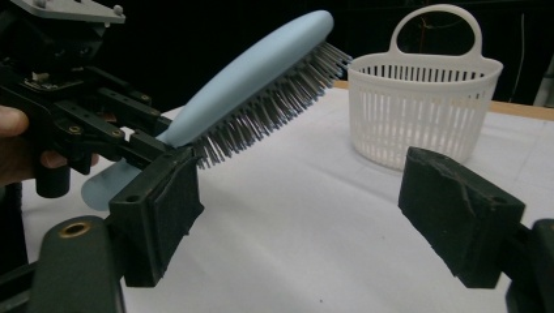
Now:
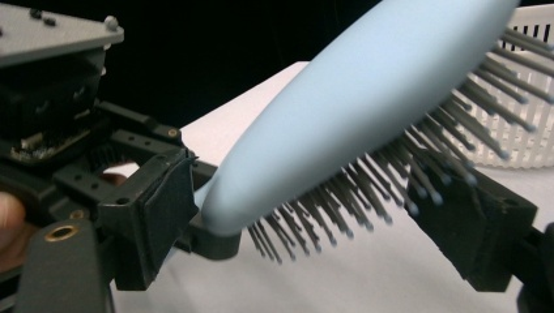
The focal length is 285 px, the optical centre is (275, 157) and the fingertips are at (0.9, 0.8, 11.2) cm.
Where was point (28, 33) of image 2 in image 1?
[64, 1]
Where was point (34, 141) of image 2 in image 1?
[43, 77]
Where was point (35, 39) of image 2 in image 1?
[68, 6]
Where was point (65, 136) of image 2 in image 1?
[65, 80]
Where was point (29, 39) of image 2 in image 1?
[64, 5]
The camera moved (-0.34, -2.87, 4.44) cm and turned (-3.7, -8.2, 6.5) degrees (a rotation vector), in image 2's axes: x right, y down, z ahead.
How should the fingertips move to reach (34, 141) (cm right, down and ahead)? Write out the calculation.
Match in image 1: (43, 77)
Lens distortion: small
With the camera's turn undone = (43, 77) rotated by (3.7, 8.2, -6.5) degrees = (93, 88)
Parallax in x = 93 - 34 = 59 px
Pixels from centre = 93 - 275 = -182 px
Depth = (focal length * move right - pixels from centre * move ahead) / parallax = (285 * (-0.34) - (-182) * 4.44) / 59 = (-96.9 - (-808.08)) / 59 = 711.18 / 59 = 12.1 cm
Right of the camera: about -10.4 cm
Down from the camera: about -0.7 cm
From the fingertips = (right, down, depth) - fingertips = (-10.4, -0.7, 12.1) - (0.9, 0.8, 11.2) = (-11.3, -1.5, 0.9) cm
Between the fingers? no
